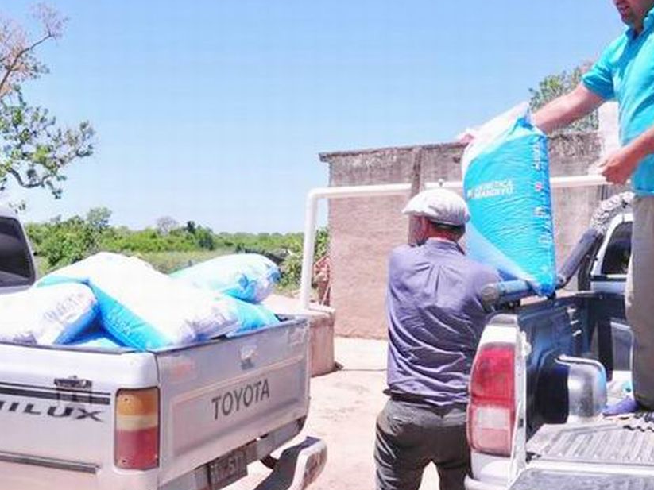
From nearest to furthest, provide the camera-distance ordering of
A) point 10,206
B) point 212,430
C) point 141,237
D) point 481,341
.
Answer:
point 481,341 < point 212,430 < point 10,206 < point 141,237

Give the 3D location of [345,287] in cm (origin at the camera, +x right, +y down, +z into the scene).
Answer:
(29, 68, 1586)

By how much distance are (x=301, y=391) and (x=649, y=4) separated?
102 inches

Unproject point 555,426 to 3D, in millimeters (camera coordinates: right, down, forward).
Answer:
(952, 757, 4093)

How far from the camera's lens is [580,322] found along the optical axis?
5.45m

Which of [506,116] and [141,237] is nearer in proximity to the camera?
[506,116]

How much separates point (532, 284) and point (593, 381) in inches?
24.6

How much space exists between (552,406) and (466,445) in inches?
17.5

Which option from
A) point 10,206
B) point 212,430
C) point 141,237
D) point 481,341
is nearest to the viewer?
point 481,341

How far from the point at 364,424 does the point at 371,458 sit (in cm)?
127

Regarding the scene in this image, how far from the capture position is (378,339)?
15.5m

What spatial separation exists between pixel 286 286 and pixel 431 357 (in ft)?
76.7

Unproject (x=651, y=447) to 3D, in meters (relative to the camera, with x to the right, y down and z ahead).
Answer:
(1.23, 0.77, 3.75)

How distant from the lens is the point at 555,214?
14.2m

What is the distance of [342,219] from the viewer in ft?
52.5

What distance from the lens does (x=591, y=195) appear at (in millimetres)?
13694

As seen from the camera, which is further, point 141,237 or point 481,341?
point 141,237

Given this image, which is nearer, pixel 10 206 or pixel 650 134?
pixel 650 134

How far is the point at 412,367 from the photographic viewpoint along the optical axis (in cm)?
445

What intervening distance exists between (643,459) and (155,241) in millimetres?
60505

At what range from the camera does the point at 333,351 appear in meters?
11.6

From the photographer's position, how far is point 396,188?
471 inches

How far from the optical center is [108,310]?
419cm
